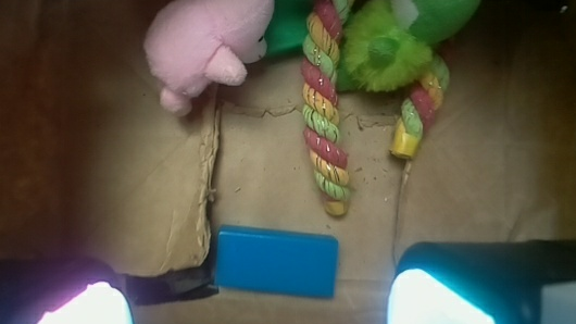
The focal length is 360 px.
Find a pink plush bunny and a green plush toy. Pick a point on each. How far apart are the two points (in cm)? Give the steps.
Pink plush bunny: pixel (210, 34), depth ≈ 15.5 cm
Green plush toy: pixel (409, 34), depth ≈ 15.4 cm
Difference in the image plane ≈ 8.7 cm
Depth difference = 15.5 − 15.4 = 0.1 cm
Total distance = √(difference in the image plane² + depth difference²) = √(8.7² + 0.1²) = 8.7 cm
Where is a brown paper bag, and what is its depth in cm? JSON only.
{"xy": [77, 159], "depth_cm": 20.8}
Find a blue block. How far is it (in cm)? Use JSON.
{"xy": [276, 260], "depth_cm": 18.9}
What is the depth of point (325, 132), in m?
0.170
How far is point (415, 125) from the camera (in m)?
0.175
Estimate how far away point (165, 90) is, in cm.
17.2
